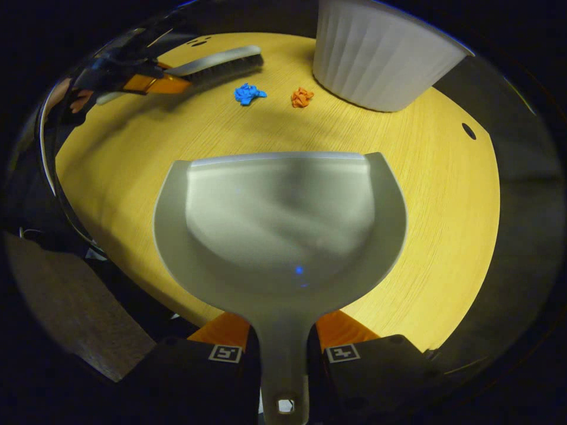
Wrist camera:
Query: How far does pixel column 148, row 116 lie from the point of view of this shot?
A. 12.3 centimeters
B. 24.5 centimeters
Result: B. 24.5 centimeters
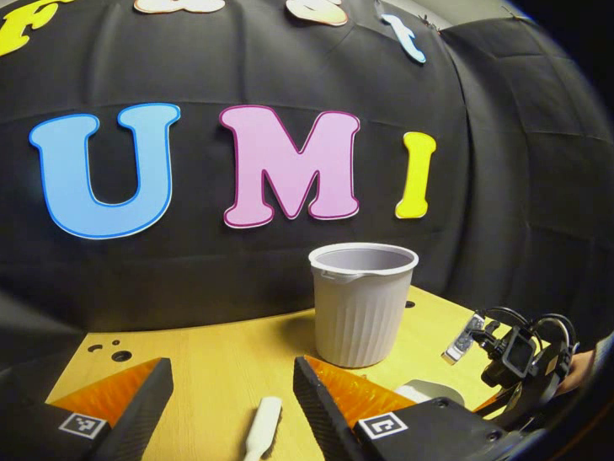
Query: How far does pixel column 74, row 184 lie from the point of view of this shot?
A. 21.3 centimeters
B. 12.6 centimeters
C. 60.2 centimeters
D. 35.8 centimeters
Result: D. 35.8 centimeters
